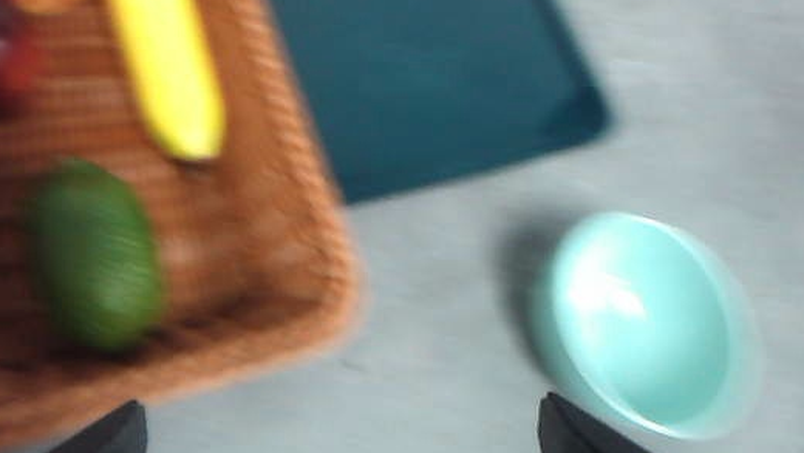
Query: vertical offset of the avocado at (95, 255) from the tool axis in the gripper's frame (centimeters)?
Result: 3 centimeters down
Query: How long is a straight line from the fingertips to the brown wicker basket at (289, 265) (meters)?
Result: About 0.22 meters
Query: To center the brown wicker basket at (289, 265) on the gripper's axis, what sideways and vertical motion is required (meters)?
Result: 0.03 meters left and 0.06 meters down
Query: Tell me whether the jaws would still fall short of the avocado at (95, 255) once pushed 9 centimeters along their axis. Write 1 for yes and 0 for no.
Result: 1
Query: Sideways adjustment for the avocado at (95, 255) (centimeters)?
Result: 10 centimeters left
